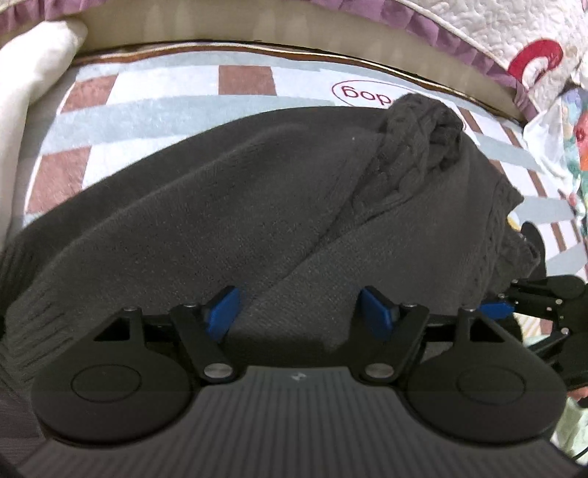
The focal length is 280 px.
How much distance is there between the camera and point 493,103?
1.639ft

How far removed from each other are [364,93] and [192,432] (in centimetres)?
39.9

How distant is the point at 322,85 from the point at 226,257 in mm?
287

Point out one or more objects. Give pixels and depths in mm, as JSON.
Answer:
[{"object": "checked blanket", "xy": [154, 106], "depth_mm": 245}]

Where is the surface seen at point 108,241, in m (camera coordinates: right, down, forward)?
(-0.106, 0.008, 0.127)

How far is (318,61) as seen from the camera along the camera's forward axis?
35.5cm

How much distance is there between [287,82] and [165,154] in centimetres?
20.6

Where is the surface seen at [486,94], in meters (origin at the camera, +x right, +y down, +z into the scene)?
(0.442, -0.310, 0.473)

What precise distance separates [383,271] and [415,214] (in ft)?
0.171

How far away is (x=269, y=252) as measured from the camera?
0.146m

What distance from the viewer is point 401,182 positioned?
18.4 centimetres

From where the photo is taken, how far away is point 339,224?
0.531ft

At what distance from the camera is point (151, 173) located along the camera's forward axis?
0.543ft

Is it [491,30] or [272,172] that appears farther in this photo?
[491,30]

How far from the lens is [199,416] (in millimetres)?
44

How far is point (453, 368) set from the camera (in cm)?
5.4

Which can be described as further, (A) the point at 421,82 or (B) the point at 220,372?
(A) the point at 421,82

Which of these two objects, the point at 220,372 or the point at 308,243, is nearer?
the point at 220,372
